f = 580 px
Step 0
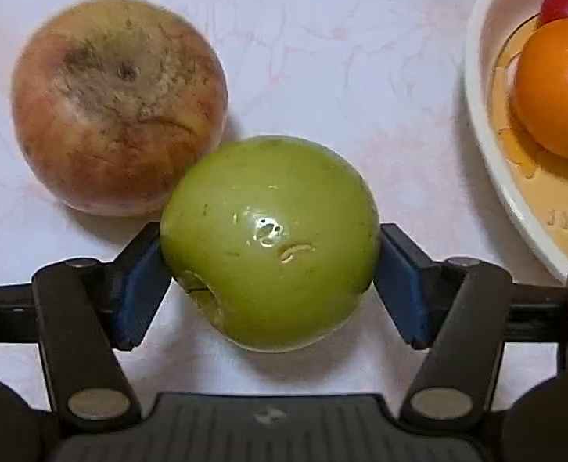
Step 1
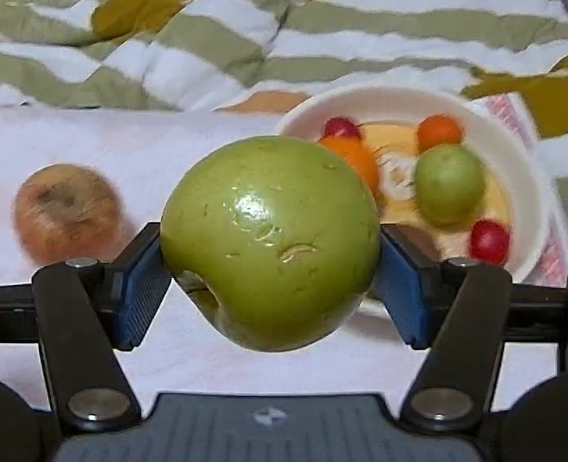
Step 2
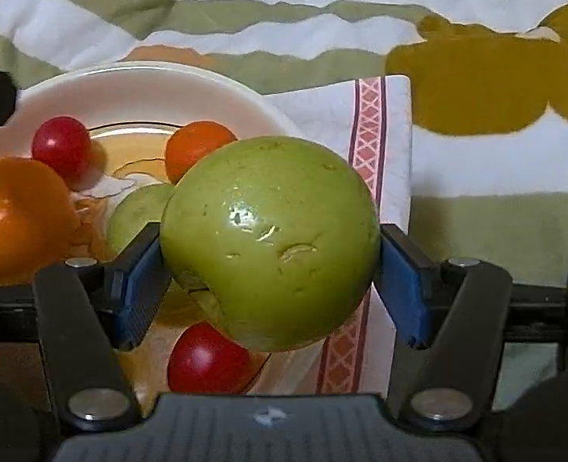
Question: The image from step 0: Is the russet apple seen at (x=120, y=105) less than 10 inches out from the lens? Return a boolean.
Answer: true

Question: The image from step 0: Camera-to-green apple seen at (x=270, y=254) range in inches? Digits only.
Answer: 4.5

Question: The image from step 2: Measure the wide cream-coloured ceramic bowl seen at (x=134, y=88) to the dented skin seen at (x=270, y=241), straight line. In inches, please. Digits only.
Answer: 7.7

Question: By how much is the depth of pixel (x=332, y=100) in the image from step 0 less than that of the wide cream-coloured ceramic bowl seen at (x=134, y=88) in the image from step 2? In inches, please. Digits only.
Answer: 2.0

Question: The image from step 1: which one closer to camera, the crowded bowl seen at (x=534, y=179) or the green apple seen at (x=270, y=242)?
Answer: green apple

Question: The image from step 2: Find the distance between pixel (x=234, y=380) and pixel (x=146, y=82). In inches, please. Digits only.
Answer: 6.0

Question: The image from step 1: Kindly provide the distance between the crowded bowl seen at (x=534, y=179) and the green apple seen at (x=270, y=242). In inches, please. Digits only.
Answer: 12.9

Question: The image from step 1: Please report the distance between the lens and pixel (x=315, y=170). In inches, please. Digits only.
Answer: 4.8

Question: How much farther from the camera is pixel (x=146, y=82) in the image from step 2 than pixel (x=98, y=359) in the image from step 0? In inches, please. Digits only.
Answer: 8.1

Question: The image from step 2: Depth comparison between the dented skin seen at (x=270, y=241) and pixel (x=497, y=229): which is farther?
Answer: pixel (x=497, y=229)

